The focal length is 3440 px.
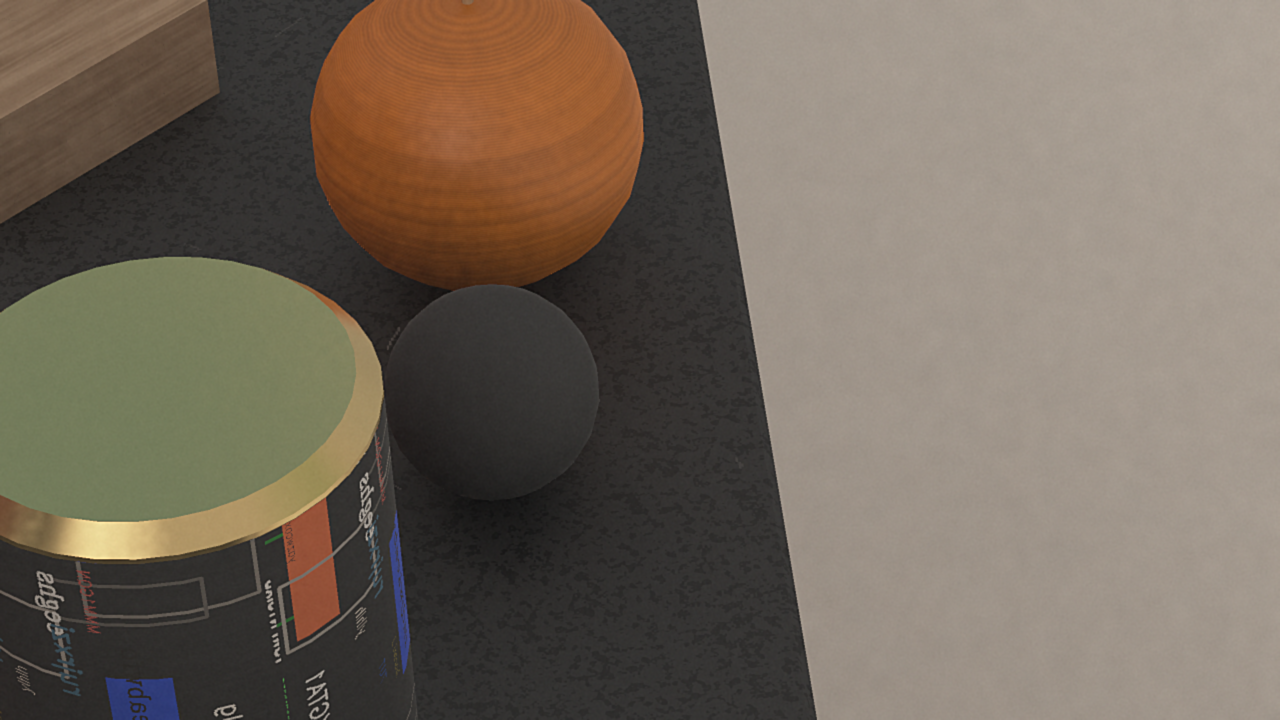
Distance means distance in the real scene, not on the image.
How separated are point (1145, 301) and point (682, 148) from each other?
107.3 cm

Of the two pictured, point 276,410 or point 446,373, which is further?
point 446,373

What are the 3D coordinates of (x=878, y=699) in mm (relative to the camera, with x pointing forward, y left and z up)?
(1602, -111, -158)

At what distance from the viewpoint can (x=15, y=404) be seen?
0.548m

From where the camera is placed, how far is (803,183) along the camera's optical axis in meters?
1.912

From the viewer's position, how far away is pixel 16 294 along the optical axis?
2.454 feet

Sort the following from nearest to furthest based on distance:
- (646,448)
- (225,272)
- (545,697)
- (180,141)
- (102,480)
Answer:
(102,480) < (225,272) < (545,697) < (646,448) < (180,141)

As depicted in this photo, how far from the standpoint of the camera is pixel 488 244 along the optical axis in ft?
2.328

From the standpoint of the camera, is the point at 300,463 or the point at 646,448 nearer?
the point at 300,463

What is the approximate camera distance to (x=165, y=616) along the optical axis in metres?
0.533

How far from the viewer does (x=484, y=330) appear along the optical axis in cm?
66.6

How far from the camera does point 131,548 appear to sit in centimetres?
52.5

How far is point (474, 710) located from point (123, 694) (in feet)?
0.377

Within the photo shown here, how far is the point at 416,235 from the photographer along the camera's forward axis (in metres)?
0.710

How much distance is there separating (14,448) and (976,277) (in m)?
1.334

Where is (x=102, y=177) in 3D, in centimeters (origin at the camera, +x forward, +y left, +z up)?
(78.0, 12.2, 4.1)

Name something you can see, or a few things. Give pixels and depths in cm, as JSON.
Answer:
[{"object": "ball", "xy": [491, 392], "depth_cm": 66.3}]

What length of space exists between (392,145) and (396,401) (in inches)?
2.36
